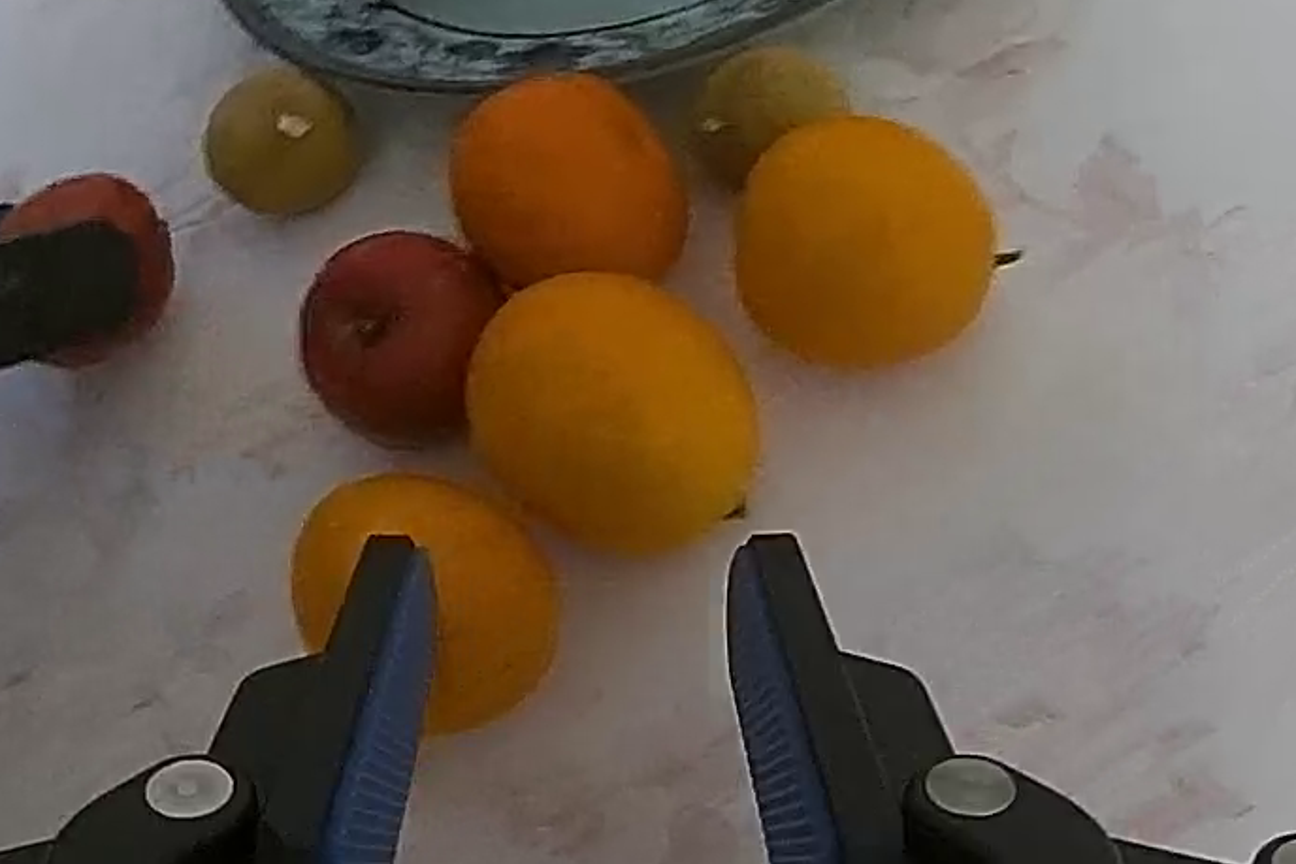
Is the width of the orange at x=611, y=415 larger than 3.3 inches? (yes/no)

No.

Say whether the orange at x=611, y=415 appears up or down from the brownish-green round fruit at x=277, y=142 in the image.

down

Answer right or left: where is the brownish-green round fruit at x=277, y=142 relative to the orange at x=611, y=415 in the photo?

left

